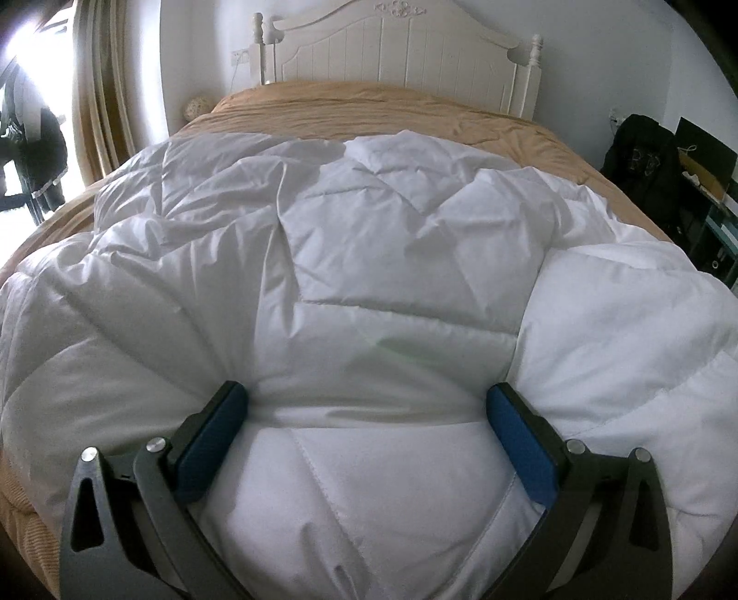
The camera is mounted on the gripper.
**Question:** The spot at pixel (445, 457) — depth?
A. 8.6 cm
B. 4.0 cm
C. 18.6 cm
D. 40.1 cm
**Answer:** A

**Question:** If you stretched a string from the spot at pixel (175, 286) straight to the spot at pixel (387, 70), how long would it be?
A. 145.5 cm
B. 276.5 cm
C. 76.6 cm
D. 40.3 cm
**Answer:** A

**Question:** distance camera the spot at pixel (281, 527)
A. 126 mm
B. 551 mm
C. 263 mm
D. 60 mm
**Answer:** D

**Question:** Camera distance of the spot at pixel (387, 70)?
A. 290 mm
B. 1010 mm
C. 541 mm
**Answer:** B

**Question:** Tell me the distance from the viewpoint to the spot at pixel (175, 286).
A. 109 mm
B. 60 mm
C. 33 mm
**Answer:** A

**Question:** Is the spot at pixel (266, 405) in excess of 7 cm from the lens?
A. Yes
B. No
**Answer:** A

